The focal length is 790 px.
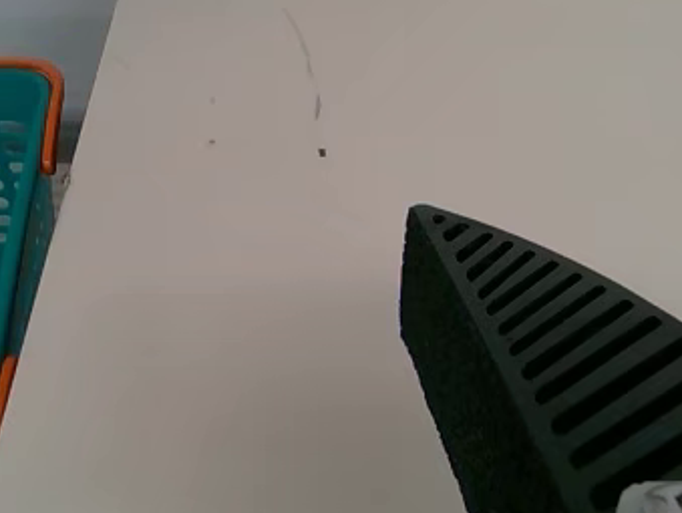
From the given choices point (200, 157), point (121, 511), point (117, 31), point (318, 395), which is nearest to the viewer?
point (121, 511)

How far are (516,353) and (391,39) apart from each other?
40.1 centimetres

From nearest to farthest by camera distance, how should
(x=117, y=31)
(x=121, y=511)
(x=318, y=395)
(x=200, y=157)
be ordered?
(x=121, y=511) → (x=318, y=395) → (x=200, y=157) → (x=117, y=31)

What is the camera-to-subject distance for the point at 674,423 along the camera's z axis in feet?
0.286

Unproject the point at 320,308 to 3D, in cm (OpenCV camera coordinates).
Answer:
(-1.0, 2.3, 35.0)

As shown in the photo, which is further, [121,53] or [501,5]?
[501,5]

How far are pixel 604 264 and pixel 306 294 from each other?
14.1 centimetres

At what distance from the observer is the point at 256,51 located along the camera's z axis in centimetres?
45.7

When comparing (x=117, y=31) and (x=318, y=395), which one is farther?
(x=117, y=31)

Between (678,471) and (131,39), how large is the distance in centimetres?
43.3

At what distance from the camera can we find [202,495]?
29.2 cm

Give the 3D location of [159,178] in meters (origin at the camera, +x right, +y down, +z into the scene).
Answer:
(-0.092, -0.040, 0.388)

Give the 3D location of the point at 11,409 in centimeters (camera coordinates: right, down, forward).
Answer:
(-13.2, 6.2, 30.3)

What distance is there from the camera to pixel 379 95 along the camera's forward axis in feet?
1.448

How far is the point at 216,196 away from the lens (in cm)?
38.4

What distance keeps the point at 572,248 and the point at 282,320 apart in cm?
14.4

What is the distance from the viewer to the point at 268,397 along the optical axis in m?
0.321

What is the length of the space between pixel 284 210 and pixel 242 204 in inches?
0.83

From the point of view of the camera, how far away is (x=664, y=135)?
0.442 metres

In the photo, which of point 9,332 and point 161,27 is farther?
point 161,27

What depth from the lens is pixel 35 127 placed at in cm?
43.6

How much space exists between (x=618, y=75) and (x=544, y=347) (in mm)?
414

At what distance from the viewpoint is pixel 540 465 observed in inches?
3.36
